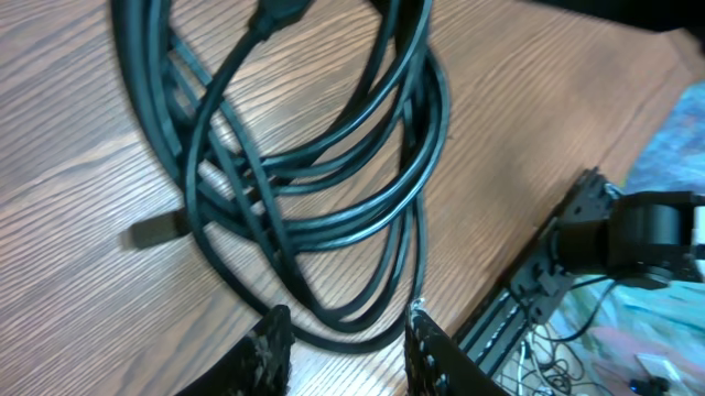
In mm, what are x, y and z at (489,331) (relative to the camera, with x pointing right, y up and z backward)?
(150, -148, -394)

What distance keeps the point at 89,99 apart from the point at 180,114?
301mm

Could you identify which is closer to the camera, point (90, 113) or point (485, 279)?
point (90, 113)

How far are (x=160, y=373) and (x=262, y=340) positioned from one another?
289 mm

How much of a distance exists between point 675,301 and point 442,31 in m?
1.159

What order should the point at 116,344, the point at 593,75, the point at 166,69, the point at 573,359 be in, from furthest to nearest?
the point at 573,359, the point at 593,75, the point at 116,344, the point at 166,69

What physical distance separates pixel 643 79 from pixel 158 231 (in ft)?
2.628

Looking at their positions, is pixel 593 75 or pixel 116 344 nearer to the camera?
pixel 116 344

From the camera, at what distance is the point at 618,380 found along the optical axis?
146.6cm

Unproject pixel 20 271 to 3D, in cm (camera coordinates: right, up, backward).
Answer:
(-25.7, -5.6, -27.3)

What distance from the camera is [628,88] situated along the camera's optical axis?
0.613m

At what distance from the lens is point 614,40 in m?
0.624

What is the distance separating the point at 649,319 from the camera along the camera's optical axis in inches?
46.43

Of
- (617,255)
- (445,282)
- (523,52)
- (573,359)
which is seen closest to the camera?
(617,255)

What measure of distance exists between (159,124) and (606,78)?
71.6 cm

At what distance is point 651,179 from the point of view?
89.0 centimetres

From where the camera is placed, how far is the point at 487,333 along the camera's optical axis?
0.393 meters

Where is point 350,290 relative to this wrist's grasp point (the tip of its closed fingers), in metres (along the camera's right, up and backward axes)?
(-0.002, -0.061, -0.272)

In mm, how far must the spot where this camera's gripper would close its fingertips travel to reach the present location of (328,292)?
271

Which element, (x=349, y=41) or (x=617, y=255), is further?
(x=349, y=41)

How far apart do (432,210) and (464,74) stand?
7.78 inches

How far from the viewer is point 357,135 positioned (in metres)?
0.401

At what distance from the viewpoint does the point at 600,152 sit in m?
0.554

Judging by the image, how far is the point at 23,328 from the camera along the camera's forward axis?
26.8 cm

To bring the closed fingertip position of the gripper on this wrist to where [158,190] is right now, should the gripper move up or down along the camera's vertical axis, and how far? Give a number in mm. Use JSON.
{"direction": "up", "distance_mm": 40}

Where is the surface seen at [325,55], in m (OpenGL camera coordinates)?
(-0.032, 0.162, -0.406)

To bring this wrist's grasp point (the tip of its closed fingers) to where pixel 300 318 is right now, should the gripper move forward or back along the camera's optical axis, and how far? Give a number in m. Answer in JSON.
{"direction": "forward", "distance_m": 0.248}
